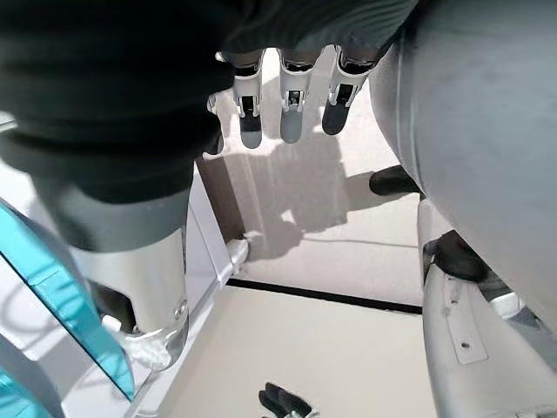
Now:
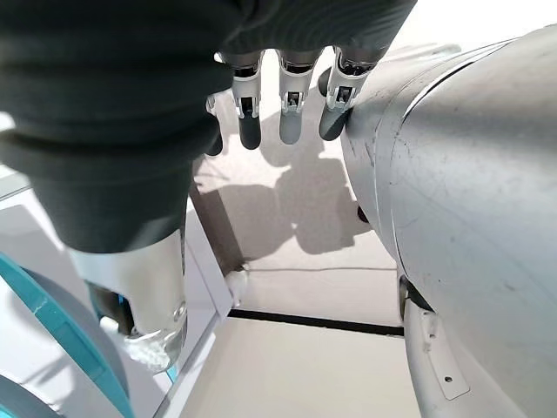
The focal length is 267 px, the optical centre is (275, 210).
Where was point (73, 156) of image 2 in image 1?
on the gripper
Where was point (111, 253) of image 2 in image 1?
on the gripper
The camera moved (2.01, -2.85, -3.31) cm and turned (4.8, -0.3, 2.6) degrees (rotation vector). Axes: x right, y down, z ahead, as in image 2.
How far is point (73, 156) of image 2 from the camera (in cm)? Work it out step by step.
In image 1: it moves with the camera, so can't triangulate
Depth: about 4.5 cm
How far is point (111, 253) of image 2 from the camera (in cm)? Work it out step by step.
In image 1: it moves with the camera, so can't triangulate
Depth: about 5.7 cm
